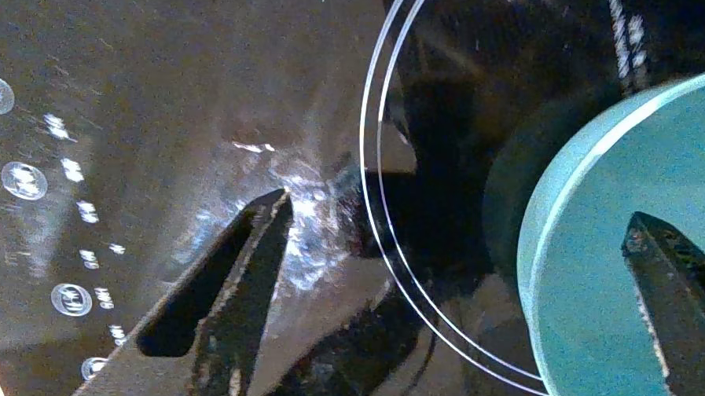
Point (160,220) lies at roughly 18.8 cm from the camera.
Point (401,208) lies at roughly 17.5 cm from the camera.
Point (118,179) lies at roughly 18.7 cm from the camera.
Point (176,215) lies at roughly 18.7 cm from the camera.
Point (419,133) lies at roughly 16.9 cm from the camera.
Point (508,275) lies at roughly 17.4 cm from the camera.
